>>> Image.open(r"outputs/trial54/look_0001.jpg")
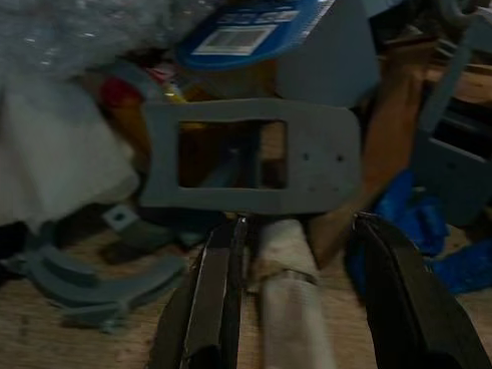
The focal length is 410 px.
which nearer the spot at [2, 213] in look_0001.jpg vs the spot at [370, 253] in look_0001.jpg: The spot at [370, 253] in look_0001.jpg
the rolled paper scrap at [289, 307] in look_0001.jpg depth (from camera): 15 centimeters
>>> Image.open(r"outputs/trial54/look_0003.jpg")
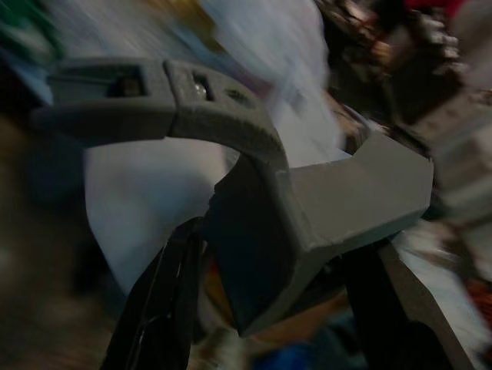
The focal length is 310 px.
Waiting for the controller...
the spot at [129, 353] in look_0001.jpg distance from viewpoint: 15 centimeters
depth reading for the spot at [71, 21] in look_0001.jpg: 14 centimeters
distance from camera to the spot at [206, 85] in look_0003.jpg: 7 centimeters
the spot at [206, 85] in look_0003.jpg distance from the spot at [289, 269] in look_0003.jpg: 4 centimeters
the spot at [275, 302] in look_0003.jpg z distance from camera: 8 centimeters
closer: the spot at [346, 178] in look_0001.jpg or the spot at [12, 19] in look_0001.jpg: The spot at [12, 19] in look_0001.jpg
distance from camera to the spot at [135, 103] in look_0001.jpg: 17 centimeters
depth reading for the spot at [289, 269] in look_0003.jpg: 7 centimeters
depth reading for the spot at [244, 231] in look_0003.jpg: 8 centimeters
